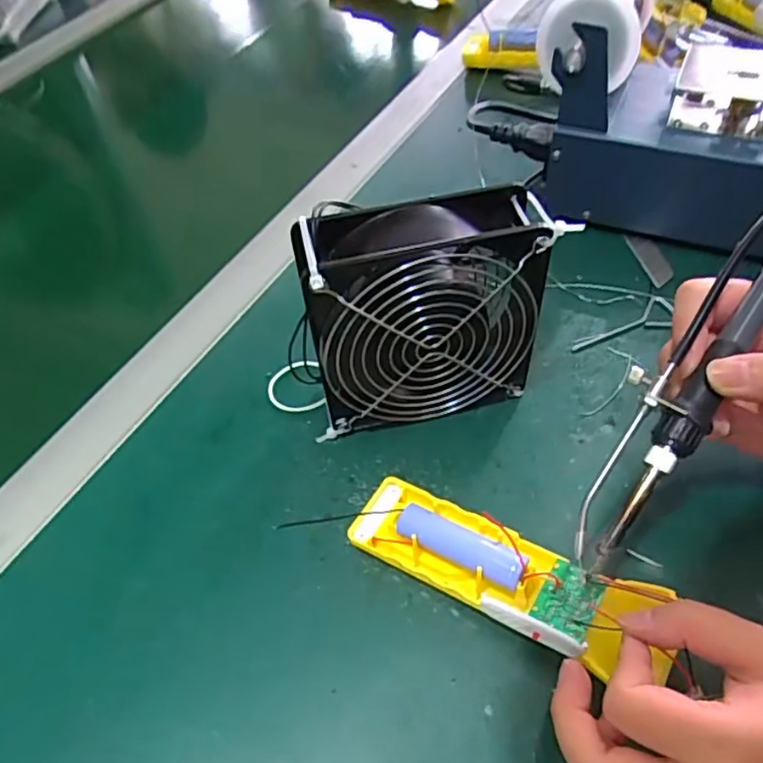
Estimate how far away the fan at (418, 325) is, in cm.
33.4
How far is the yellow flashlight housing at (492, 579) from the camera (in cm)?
29.8
